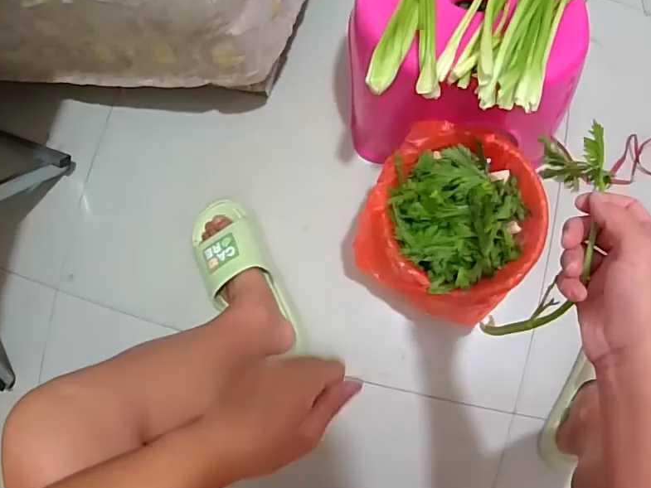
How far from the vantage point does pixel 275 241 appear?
801mm

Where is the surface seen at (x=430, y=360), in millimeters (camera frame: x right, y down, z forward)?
(162, 180, 761)

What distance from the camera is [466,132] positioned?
0.606 meters

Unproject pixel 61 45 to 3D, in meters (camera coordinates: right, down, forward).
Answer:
(-0.424, -0.317, 0.692)

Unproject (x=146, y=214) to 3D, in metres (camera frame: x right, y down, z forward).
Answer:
(-0.315, -0.053, 0.857)

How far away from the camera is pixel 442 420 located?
2.432ft

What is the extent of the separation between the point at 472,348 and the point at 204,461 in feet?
1.799

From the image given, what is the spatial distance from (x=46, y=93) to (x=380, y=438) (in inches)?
34.67

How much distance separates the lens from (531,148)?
2.067 ft

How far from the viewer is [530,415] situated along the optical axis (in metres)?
0.715

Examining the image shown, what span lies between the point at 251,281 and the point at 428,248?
0.258m

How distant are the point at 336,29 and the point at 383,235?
445mm

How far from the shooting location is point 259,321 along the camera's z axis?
0.668 meters

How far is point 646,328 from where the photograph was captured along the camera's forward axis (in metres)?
0.233

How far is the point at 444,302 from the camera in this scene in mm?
598

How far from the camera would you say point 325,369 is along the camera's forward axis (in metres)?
0.342
